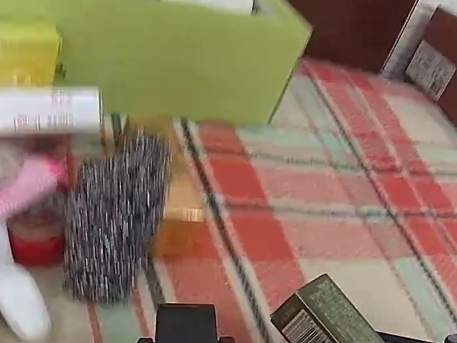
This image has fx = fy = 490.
Estimate the camera's range to the green box at (158, 58). Give it in centimetres. Leave out the unit.
Answer:
29.9
Edge to edge, how wide is the wiry metal scourer at (114, 207) (centimetres)? Leave out the unit.
Answer:
4.2
Compute the depth of the wiry metal scourer at (114, 207) in camera coordinates. Give it in centimetres. Leave out the unit.
Answer:
20.8
What's the 3D distance the wiry metal scourer at (114, 207) to the green box at (158, 58) (centimetres)? Leave out the unit.
Answer:
13.5
Please, the length of the wiry metal scourer at (114, 207) (centimetres)? Leave out the unit.
Answer:
7.6
